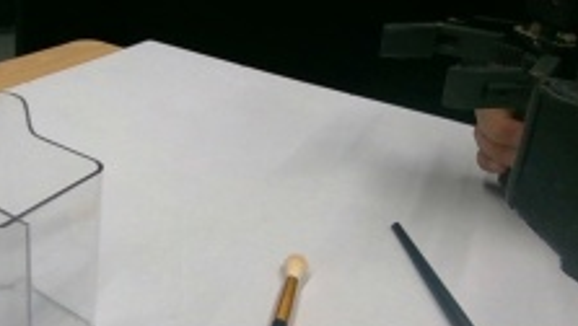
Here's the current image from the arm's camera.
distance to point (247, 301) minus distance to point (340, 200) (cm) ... -10.9
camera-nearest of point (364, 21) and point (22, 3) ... point (364, 21)
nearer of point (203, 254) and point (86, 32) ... point (203, 254)
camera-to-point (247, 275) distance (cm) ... 31.3
